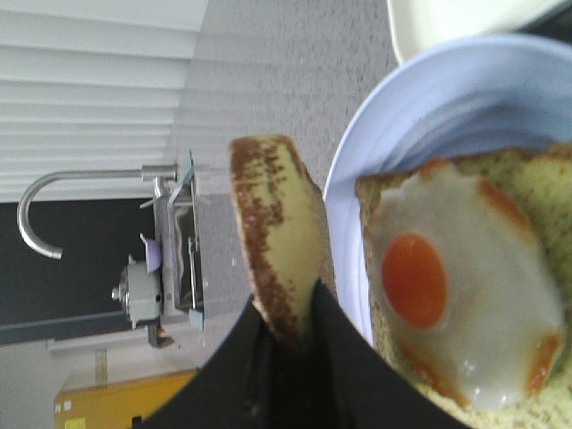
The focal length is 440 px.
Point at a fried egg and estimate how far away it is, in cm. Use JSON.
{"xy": [463, 285], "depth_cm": 15.6}
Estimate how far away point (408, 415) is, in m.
0.062
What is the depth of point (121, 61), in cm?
88.8
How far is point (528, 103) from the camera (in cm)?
16.9
